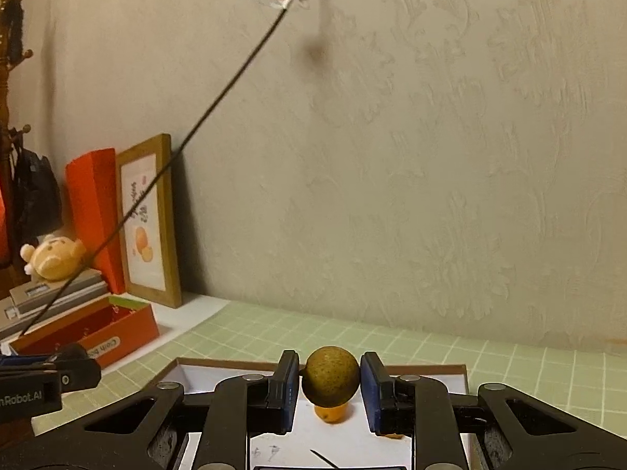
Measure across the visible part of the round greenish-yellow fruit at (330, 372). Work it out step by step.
True size: about 2.1 cm
Edges: (330, 346), (330, 407)
Size in pixels = 407 - 346 = 61 px
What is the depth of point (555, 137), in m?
0.353
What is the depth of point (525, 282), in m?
0.425
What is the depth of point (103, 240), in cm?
84.3
